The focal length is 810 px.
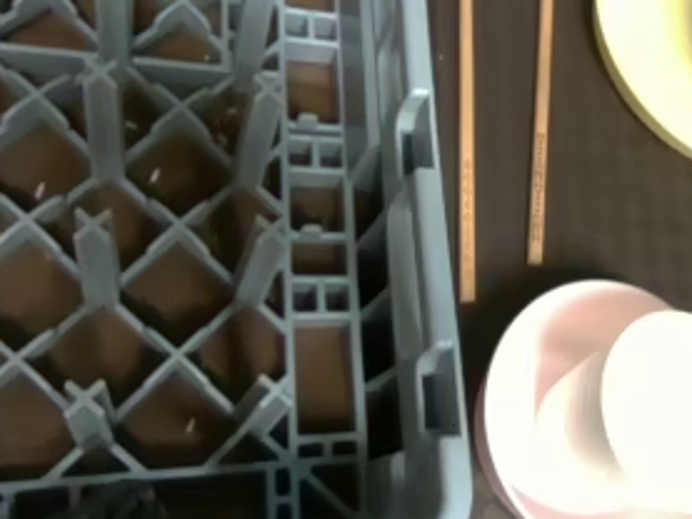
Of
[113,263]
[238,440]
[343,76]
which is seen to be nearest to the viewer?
[113,263]

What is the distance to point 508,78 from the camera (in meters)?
0.430

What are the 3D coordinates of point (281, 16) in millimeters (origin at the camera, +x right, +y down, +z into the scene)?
(-29, -114, 393)

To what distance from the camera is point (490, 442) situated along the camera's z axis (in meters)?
0.346

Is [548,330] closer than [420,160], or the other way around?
[420,160]

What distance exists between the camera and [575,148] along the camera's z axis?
42.5 centimetres

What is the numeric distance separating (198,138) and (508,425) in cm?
18.2

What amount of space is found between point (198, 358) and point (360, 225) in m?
0.087

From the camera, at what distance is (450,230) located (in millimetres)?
394

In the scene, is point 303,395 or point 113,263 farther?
point 303,395

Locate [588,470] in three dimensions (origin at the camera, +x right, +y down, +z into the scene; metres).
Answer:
(0.097, 0.086, 0.317)

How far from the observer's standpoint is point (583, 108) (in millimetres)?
435

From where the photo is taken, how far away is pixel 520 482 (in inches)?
13.58

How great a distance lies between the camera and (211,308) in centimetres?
35.3

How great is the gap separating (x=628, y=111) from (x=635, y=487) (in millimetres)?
236

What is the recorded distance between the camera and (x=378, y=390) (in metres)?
0.336

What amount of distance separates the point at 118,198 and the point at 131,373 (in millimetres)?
72
